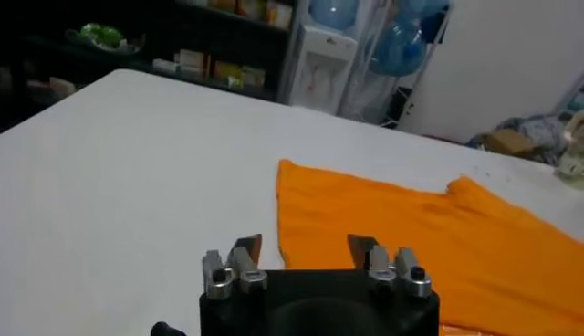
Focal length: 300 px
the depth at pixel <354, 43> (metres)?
Looks like 1.577 metres.
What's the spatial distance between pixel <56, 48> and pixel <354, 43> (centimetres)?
156.3 centimetres
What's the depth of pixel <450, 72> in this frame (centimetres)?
Roughly 207.4 centimetres from the viewpoint.
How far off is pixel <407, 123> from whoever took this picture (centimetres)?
Looks like 225.6 centimetres.
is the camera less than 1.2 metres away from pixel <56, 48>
Nope.
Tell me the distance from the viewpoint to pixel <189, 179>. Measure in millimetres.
397 millimetres, roughly.
